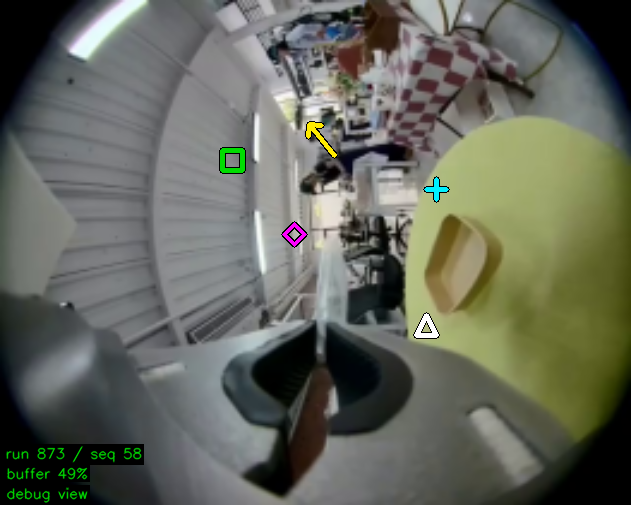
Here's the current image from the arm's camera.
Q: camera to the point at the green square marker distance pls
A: 2.49 meters
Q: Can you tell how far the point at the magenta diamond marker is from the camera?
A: 5.10 meters
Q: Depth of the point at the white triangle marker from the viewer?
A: 0.34 meters
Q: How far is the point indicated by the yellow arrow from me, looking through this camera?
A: 4.46 meters
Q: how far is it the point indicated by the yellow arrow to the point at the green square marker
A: 3.62 meters
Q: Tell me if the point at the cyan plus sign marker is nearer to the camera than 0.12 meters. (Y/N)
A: N
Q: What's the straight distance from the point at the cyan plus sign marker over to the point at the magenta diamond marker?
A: 4.96 meters
